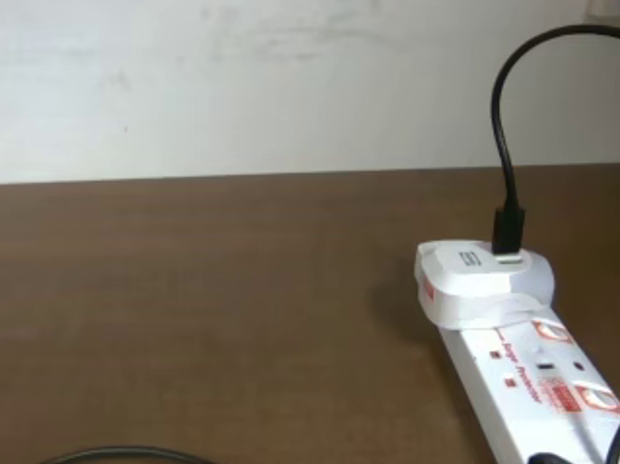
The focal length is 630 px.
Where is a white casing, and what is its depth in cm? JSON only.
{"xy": [547, 406], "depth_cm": 30.4}
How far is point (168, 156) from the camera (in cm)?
62.2
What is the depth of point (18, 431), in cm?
33.7
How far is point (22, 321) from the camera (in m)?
0.43
